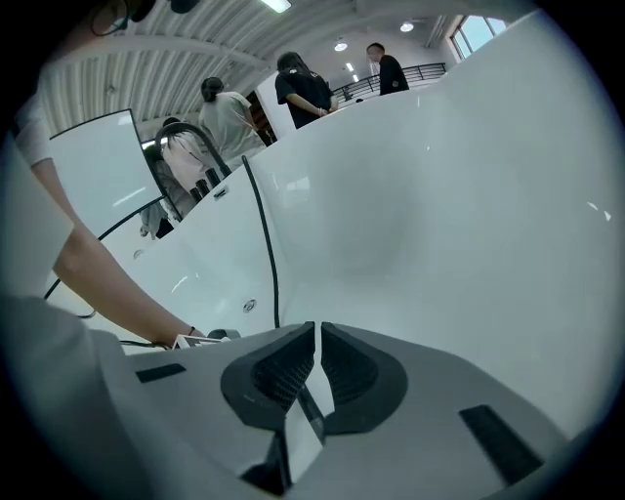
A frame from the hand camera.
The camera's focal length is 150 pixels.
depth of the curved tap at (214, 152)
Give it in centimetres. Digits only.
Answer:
42
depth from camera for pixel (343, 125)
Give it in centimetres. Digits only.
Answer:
27
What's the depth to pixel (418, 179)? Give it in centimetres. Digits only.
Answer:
27
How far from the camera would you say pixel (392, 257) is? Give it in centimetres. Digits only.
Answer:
35
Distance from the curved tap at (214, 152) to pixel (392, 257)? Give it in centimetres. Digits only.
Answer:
69
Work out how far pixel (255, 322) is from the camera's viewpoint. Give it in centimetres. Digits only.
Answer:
48
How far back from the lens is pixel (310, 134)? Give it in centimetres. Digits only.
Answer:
30
